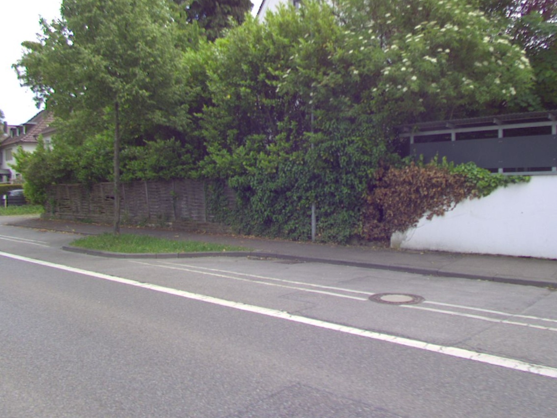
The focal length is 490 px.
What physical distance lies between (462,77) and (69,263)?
9.39 m

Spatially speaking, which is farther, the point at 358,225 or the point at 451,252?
the point at 358,225

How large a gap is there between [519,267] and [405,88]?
4120 millimetres

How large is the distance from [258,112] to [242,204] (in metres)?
3.01

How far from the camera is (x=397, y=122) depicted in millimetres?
10938

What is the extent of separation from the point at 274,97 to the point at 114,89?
14.5 ft

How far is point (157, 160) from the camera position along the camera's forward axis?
57.9 ft

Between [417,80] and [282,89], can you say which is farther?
[282,89]

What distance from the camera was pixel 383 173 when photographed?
1108cm

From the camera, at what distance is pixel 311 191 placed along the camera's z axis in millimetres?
12558

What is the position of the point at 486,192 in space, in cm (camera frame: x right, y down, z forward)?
(418, -32, 969)

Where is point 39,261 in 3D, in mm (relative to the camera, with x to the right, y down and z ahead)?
(-5456, 1152, 11576)

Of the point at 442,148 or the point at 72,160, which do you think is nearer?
the point at 442,148

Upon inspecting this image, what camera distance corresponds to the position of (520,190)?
924cm

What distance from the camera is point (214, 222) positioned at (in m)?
16.1

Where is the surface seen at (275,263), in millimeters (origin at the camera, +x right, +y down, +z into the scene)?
(-56, 1141, 10744)

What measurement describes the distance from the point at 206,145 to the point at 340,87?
6.58m

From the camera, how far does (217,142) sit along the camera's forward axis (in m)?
15.3

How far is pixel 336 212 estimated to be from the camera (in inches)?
486

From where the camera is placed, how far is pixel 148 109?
1434 centimetres

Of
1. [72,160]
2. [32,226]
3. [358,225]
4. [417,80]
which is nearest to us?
[417,80]

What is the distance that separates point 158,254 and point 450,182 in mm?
6813

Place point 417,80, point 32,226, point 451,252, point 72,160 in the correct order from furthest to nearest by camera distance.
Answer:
point 32,226
point 72,160
point 451,252
point 417,80
